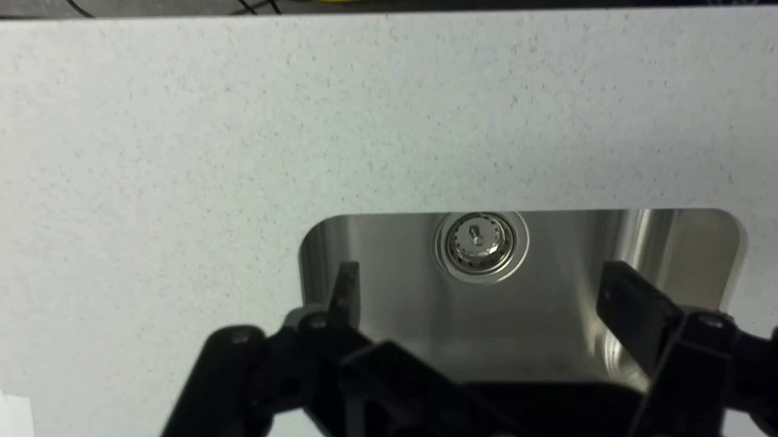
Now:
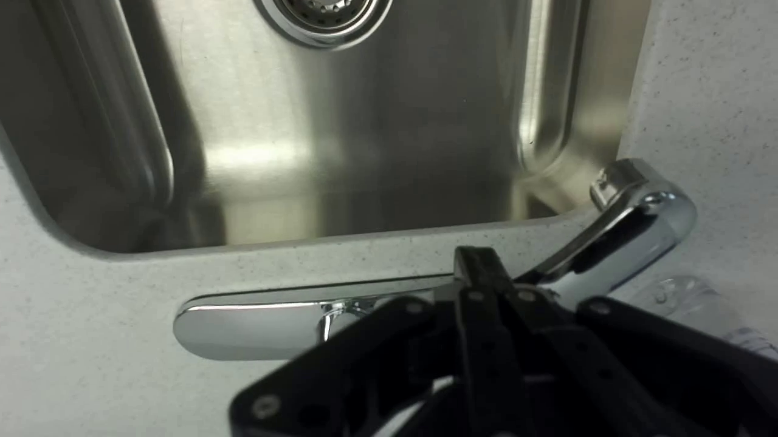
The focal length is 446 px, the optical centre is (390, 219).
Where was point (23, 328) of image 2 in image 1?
out of view
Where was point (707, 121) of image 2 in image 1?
hidden
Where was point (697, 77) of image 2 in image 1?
hidden
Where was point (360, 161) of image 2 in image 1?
[486, 355]
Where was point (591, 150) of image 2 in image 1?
hidden
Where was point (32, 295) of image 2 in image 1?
out of view
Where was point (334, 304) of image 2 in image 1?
out of view
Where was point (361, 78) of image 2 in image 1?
[494, 302]
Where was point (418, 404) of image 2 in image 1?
on the gripper
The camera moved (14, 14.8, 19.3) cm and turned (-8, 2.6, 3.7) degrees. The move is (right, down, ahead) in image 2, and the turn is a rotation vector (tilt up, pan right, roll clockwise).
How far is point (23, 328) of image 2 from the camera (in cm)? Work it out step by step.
In image 1: out of view, so can't triangulate
Depth by eye ≈ 32.6 cm
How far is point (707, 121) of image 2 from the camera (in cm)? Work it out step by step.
In image 1: hidden, so can't triangulate
Depth by eye ≈ 28.1 cm
